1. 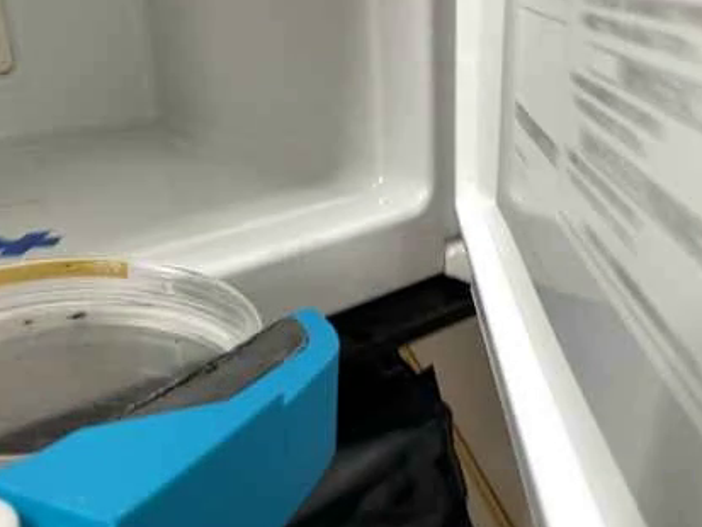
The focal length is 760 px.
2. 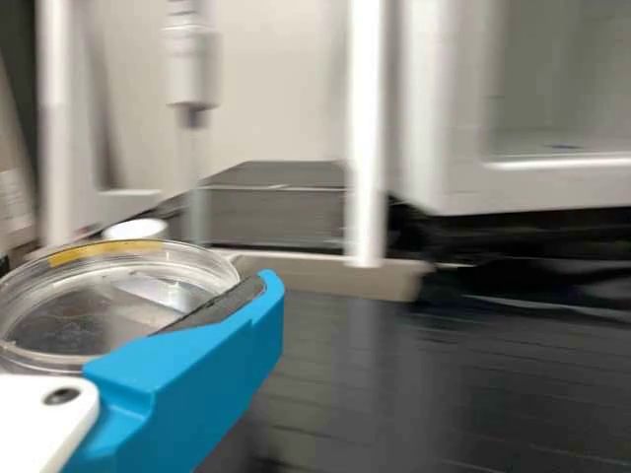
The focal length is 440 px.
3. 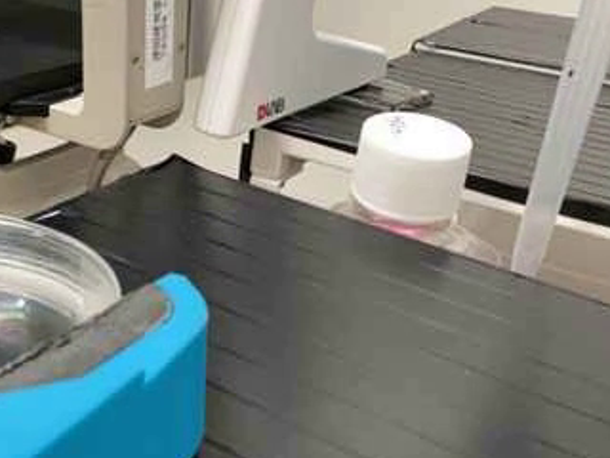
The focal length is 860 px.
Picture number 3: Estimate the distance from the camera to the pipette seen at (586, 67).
roughly 27.5 cm
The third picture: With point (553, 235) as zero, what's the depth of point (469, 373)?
roughly -11.3 cm
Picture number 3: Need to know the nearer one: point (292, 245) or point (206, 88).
point (292, 245)
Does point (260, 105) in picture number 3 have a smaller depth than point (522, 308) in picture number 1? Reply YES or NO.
NO
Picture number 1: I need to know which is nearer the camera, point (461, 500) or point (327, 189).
point (461, 500)
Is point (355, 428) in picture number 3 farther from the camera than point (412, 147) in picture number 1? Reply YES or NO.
NO
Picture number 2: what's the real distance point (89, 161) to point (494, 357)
roughly 36.0 cm
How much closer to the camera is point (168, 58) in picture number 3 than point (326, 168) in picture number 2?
40.5 cm
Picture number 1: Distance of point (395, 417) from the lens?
roughly 31.0 cm
